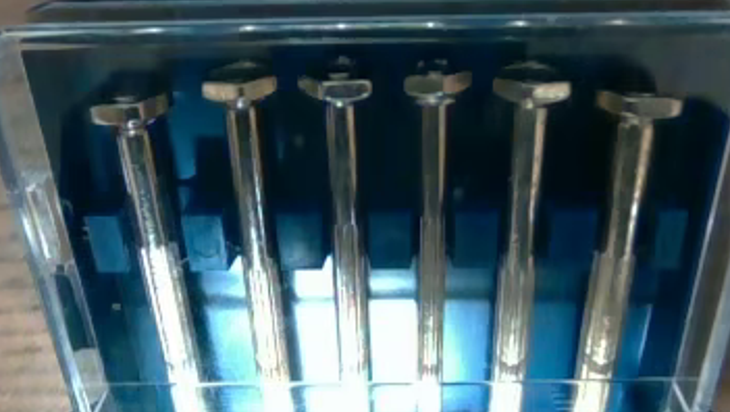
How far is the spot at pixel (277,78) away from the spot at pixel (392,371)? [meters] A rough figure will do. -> Close to 0.03 m.
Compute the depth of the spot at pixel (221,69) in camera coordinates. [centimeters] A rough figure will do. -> That's 6 cm.
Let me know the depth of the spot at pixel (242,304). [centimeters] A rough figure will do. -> Roughly 7 cm from the viewpoint.
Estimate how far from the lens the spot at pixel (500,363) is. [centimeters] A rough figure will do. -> Roughly 7 cm from the viewpoint.
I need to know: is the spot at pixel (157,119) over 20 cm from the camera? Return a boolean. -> False
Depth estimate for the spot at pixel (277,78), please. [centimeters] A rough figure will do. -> Somewhere near 6 cm.
